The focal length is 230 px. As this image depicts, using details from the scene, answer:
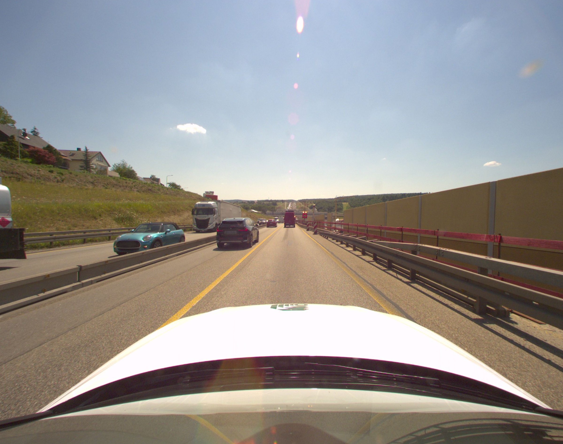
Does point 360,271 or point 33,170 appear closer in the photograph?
point 360,271

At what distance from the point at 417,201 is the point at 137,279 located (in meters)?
14.9

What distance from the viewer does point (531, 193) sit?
24.1ft

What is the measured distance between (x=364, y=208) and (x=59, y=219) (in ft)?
88.9

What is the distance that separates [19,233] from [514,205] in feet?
56.0

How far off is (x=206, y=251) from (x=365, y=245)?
7.33 m

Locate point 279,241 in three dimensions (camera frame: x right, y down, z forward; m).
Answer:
(-0.15, 1.30, 15.30)

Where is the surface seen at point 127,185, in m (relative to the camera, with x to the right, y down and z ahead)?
(-35.58, -8.50, 53.51)

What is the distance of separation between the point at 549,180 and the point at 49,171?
56.6 metres

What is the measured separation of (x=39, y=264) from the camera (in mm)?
8197

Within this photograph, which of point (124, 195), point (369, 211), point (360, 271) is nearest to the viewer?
point (360, 271)

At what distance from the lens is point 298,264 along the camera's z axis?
7.60m

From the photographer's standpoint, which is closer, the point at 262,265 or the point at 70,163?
the point at 262,265

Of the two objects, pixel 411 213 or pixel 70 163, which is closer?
pixel 411 213

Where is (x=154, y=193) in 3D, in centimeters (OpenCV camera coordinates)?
(-3201, -697, 5797)

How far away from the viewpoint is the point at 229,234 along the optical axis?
11.2 m

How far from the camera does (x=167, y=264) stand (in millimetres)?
7864

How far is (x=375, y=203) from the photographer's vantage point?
21.2 m

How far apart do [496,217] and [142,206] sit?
119 feet

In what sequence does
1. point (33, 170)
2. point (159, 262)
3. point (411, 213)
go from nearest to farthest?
point (159, 262) → point (411, 213) → point (33, 170)

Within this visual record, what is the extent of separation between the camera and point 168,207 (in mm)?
39748

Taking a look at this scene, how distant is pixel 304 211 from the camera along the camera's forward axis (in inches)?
2653

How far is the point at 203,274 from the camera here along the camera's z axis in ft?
21.2
